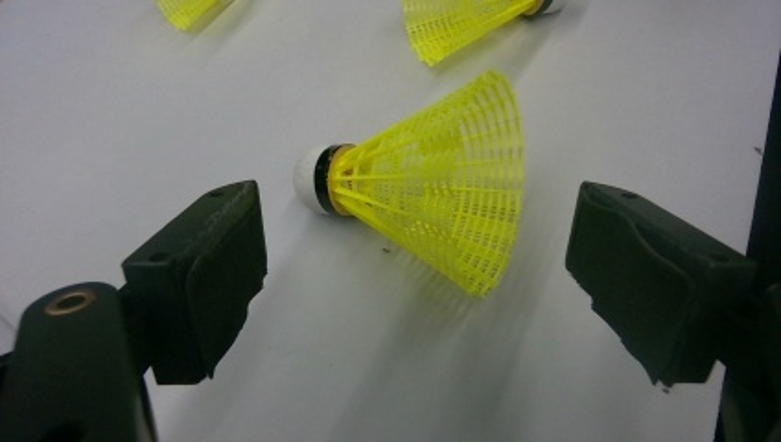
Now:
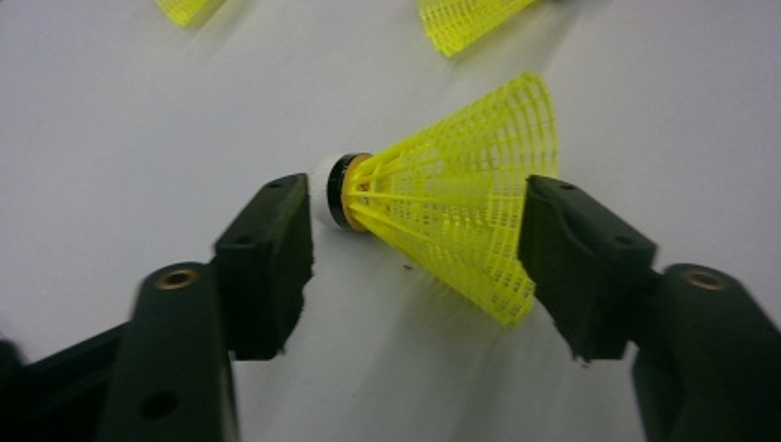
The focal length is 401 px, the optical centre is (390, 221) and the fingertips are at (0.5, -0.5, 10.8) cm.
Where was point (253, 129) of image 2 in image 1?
[246, 125]
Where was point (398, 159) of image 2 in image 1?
[379, 147]
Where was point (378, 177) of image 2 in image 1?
[361, 162]
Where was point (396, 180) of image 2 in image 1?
[377, 167]
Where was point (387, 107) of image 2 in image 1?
[373, 108]
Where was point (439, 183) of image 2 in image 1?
[414, 173]
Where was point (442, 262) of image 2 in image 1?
[420, 246]
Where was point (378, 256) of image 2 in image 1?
[360, 240]
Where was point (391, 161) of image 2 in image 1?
[372, 149]
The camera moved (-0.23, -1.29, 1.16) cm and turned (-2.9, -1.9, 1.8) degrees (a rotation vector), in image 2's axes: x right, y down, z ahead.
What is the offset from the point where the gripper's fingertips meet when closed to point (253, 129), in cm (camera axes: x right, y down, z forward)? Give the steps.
Match in image 1: (246, 125)
Lens distortion: small
With the camera's turn undone = (246, 125) rotated by (2.9, 1.9, -1.8) degrees = (256, 109)
Disparity in y = 109 - 129 = -20 px
Pixels from centre = 109 - 221 = -112 px
Depth = (focal length * move down - pixels from centre * move ahead) / disparity = (401 * (-1.29) - (-112) * 1.16) / (-20) = (-517.29 - (-129.92)) / (-20) = -387.37 / (-20) = 19.4 cm
Right of the camera = (x - centre x) * depth / focal length = (253 - 390) * 19.4 / 401 = -6.6 cm
Down from the camera = (y - centre y) * depth / focal length = (129 - 221) * 19.4 / 401 = -4.5 cm
Offset = (right, down, depth) - fingertips = (-6.6, -4.5, 19.4) - (0.5, -0.5, 10.8) = (-7.1, -4.0, 8.6) cm
Between the fingers? no
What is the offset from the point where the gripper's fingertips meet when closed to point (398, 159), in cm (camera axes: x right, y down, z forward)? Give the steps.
Match in image 1: (379, 147)
Lens distortion: small
With the camera's turn undone = (379, 147) rotated by (2.9, 1.9, -1.8) degrees = (390, 126)
Disparity in y = 126 - 159 = -33 px
Pixels from centre = 126 - 221 = -95 px
Depth = (focal length * move down - pixels from centre * move ahead) / disparity = (401 * (-1.29) - (-95) * 1.16) / (-33) = (-517.29 - (-110.2)) / (-33) = -407.09 / (-33) = 12.3 cm
Right of the camera = (x - centre x) * depth / focal length = (398 - 390) * 12.3 / 401 = 0.2 cm
Down from the camera = (y - centre y) * depth / focal length = (159 - 221) * 12.3 / 401 = -1.9 cm
Offset = (right, down, depth) - fingertips = (0.2, -1.9, 12.3) - (0.5, -0.5, 10.8) = (-0.3, -1.4, 1.5) cm
Between the fingers? no
